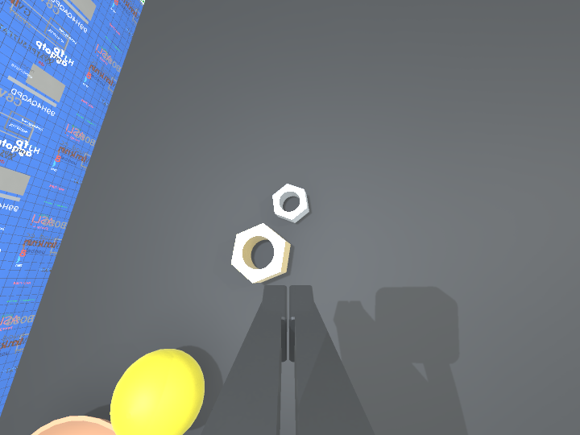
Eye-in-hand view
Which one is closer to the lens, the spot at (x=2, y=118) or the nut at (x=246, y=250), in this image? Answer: The nut at (x=246, y=250).
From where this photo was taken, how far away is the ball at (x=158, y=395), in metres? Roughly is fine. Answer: 0.16 metres.
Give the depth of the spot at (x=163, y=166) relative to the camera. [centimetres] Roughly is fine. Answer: 26 centimetres.
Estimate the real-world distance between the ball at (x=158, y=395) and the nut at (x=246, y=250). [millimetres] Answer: 104 millimetres.
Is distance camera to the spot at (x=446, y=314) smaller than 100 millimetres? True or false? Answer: False.
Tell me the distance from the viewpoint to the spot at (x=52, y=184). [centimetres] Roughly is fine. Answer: 57 centimetres.
